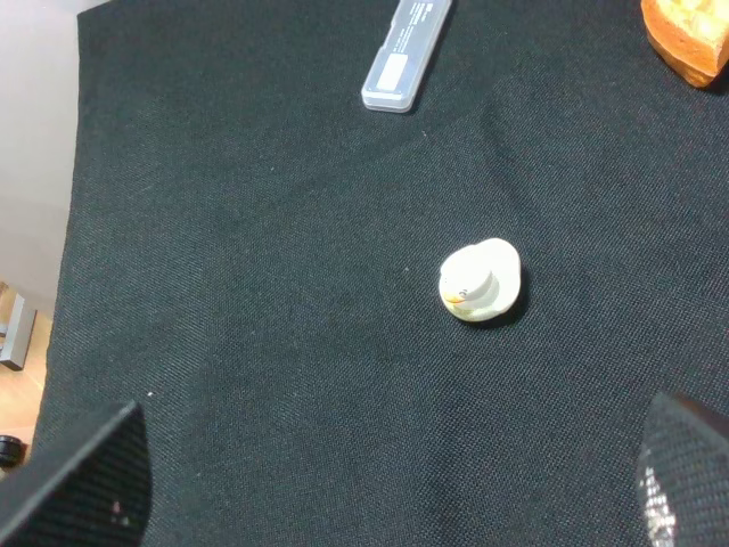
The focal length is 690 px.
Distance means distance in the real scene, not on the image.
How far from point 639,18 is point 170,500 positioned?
443 millimetres

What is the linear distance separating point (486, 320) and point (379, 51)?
23.4 centimetres

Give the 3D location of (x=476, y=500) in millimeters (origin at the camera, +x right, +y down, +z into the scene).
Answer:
(55, 114, 344)

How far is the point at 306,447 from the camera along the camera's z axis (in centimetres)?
37.4

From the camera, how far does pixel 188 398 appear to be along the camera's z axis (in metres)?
0.402

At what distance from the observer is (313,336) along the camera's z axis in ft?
1.341

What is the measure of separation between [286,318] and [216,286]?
0.178 feet

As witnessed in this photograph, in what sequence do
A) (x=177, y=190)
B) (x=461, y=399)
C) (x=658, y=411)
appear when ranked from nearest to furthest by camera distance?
1. (x=658, y=411)
2. (x=461, y=399)
3. (x=177, y=190)

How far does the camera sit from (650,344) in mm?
370

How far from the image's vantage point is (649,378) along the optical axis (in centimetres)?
36.0

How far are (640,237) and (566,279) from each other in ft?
0.166

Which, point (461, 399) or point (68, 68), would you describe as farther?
point (68, 68)

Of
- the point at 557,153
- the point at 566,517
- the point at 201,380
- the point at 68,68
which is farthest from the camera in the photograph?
the point at 68,68

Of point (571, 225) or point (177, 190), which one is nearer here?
point (571, 225)

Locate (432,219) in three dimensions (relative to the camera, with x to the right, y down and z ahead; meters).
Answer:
(0.043, -0.032, 0.439)

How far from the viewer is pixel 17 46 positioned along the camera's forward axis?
67.4 centimetres

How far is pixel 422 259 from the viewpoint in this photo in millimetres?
424

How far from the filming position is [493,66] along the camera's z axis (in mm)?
499

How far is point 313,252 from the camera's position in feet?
1.447

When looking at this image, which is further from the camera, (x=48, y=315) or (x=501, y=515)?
(x=48, y=315)

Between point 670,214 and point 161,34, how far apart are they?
42.4 centimetres

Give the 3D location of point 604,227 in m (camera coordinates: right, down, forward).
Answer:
(0.142, -0.026, 0.413)

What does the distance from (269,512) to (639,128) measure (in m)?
0.323
